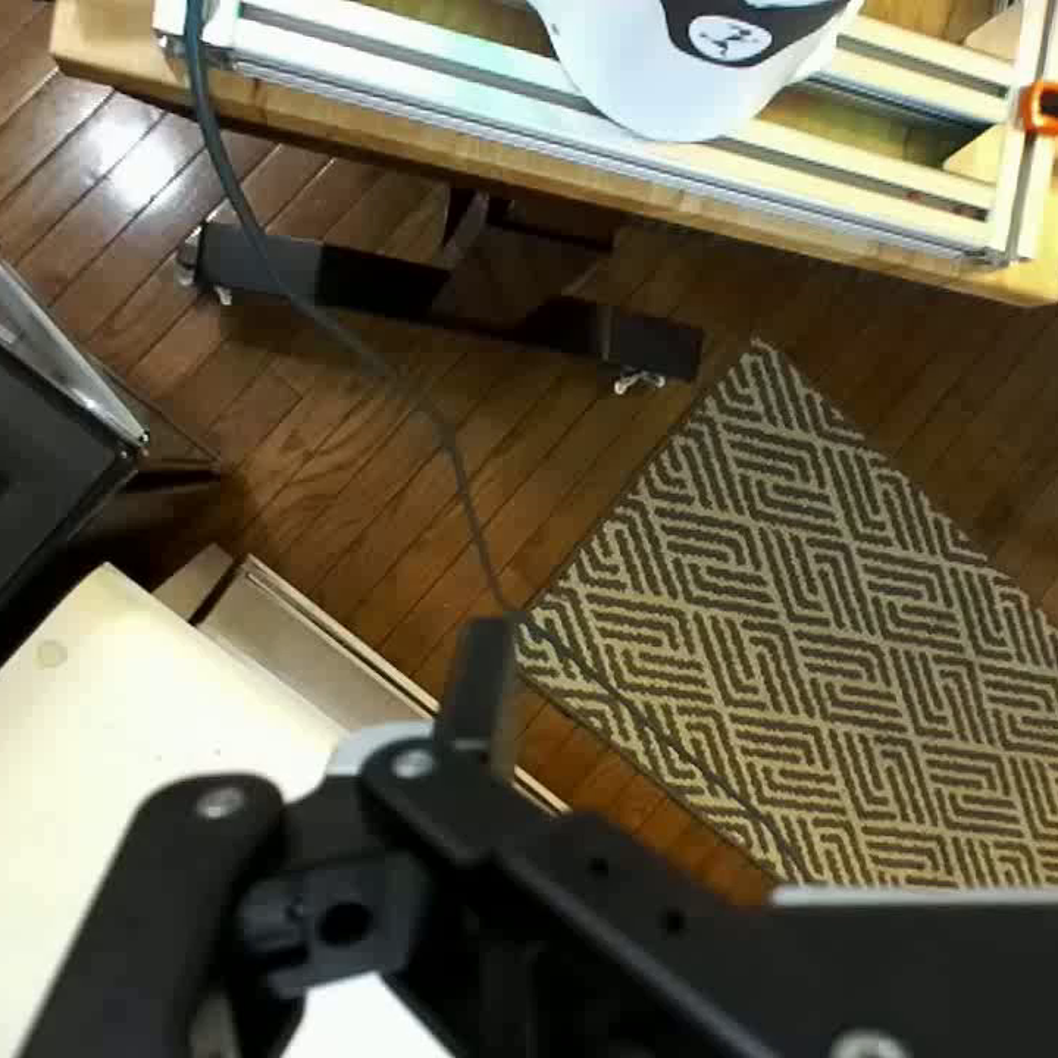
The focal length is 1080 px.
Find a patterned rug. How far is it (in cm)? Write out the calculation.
Location: (832, 648)
Endpoints: (759, 868), (1019, 586)
Apparent span = sqrt((1019 - 759)^2 + (868 - 586)^2) = 384 px
True span ≈ 58.0 cm
Depth = focal length * true span / apparent span = 1080 * 58.0 / 384 = 163.1 cm
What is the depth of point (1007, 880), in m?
1.665
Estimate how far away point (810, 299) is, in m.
1.538
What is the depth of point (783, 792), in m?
1.564
